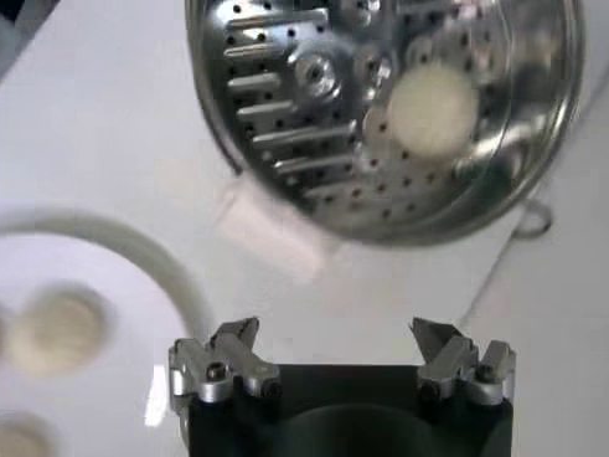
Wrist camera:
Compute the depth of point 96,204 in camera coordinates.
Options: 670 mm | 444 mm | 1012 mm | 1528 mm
444 mm
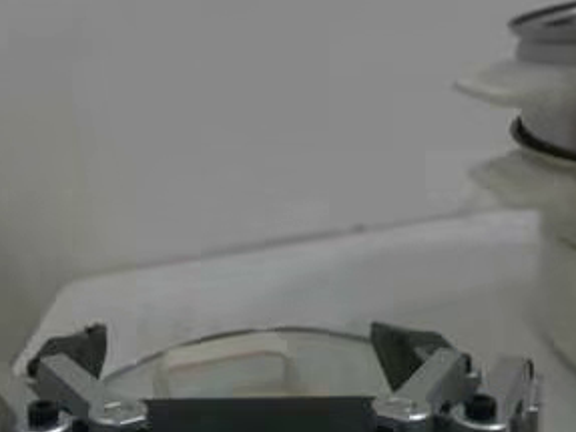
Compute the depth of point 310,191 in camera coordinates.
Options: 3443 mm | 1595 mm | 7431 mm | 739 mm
739 mm
